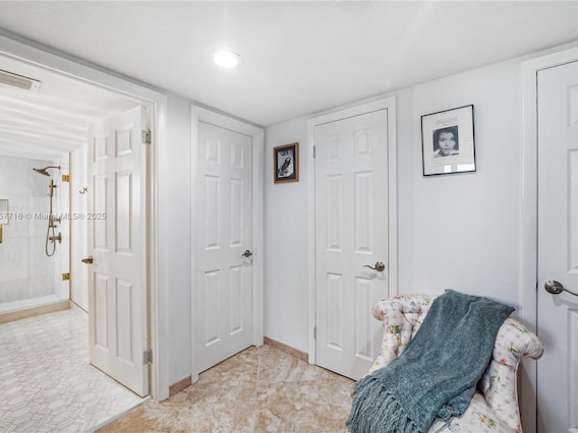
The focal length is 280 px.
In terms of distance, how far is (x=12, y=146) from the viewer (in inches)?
140

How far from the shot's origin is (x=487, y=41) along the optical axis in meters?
1.41

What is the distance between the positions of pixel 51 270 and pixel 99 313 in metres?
2.61

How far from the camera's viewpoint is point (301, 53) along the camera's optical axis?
61.0 inches

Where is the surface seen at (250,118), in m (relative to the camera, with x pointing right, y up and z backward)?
(-0.35, 0.92, -2.62)

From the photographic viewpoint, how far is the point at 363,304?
216 centimetres

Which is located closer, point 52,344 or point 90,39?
point 90,39

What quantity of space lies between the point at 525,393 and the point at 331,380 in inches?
49.5

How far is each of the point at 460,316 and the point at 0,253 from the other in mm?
5237

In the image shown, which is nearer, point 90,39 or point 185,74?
point 90,39

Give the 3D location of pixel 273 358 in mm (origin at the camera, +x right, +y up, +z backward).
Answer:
(-138, -1318, -2585)

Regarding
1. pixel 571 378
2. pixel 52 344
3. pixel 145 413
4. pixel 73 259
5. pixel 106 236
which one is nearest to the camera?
pixel 571 378

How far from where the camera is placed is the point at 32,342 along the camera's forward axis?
117 inches

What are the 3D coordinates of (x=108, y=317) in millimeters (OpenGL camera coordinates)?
(-1441, -813, -2297)

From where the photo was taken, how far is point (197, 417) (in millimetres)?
1849

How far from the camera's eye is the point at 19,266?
3.94m

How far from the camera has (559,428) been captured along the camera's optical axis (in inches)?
55.6

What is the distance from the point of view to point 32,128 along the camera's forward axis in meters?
2.90

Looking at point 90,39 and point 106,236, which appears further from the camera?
point 106,236

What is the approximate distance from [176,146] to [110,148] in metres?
0.59

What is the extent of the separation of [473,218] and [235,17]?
1725mm

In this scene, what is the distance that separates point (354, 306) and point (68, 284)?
4.07 meters

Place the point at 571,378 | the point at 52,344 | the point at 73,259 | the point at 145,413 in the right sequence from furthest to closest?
the point at 73,259
the point at 52,344
the point at 145,413
the point at 571,378
